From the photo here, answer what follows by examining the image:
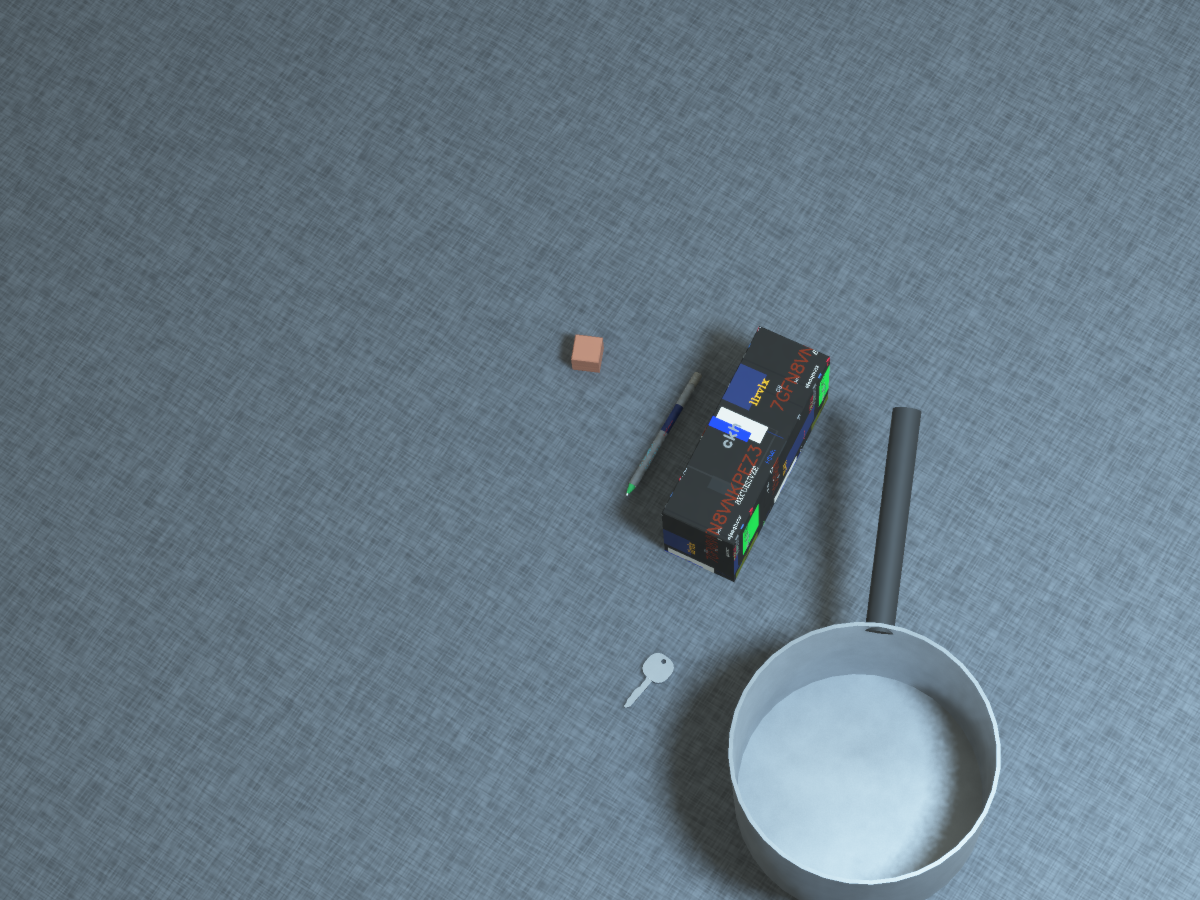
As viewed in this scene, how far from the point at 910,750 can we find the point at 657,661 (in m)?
0.209

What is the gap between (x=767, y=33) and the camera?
263.2cm

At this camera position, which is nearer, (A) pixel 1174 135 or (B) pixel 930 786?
(B) pixel 930 786

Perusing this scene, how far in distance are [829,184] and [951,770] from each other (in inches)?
20.16

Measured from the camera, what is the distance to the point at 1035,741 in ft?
7.851

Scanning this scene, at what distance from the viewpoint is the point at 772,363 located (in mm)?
2424

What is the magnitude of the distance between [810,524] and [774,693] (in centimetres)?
15.8

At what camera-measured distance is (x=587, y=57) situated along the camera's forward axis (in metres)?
2.631

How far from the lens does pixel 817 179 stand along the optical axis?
2579 millimetres

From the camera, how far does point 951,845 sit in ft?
7.749

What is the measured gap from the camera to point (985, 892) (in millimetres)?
2351

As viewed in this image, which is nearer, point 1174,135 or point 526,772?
point 526,772

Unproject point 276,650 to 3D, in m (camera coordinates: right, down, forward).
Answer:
(-0.256, 0.159, 2.449)

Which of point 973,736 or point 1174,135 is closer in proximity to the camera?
point 973,736

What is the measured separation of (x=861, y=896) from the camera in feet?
7.488

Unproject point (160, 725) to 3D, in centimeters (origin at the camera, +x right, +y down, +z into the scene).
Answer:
(-34.5, 21.6, 243.1)

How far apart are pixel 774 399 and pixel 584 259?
24.2 centimetres
